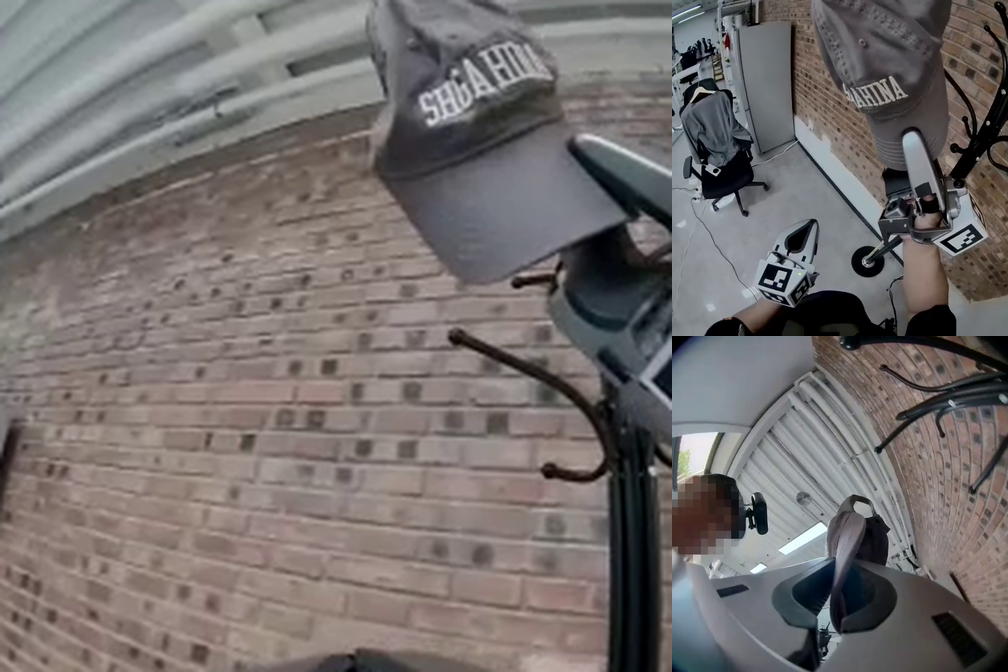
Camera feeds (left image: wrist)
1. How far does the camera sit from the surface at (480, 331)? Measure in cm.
90.4cm, roughly.
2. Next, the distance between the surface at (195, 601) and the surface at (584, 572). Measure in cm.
That's roughly 79.1cm.
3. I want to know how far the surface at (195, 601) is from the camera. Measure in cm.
Its depth is about 84.2cm.
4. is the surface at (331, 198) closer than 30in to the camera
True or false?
False.
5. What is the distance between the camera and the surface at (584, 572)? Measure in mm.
The surface at (584, 572) sits about 611mm away.
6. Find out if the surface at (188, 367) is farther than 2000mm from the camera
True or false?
False.
